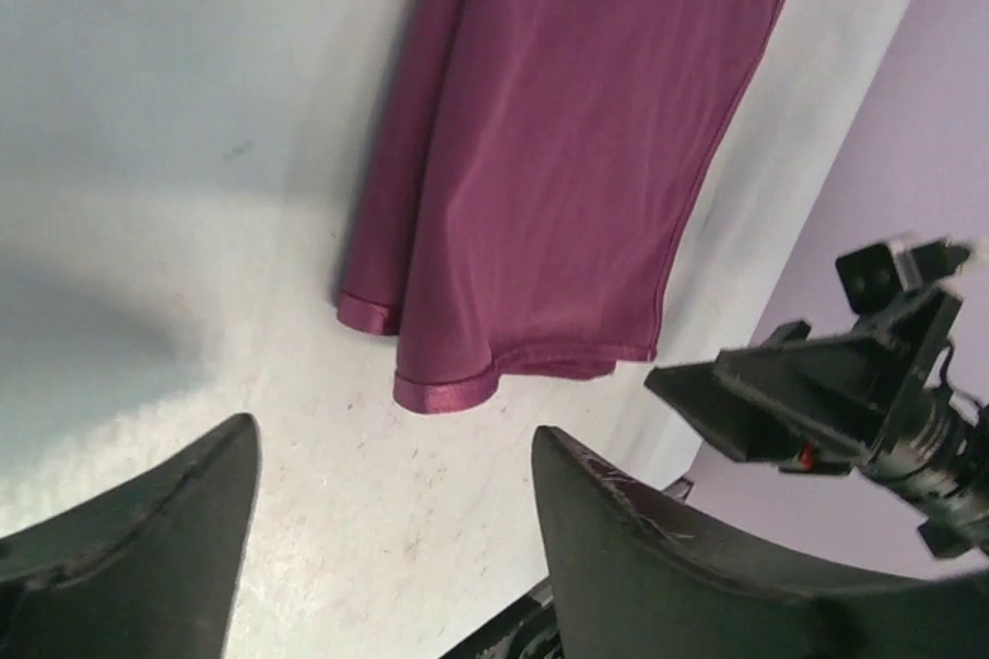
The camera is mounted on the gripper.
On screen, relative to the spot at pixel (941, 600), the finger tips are higher.
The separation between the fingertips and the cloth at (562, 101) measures 5 in.
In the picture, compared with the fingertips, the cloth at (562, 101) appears higher.
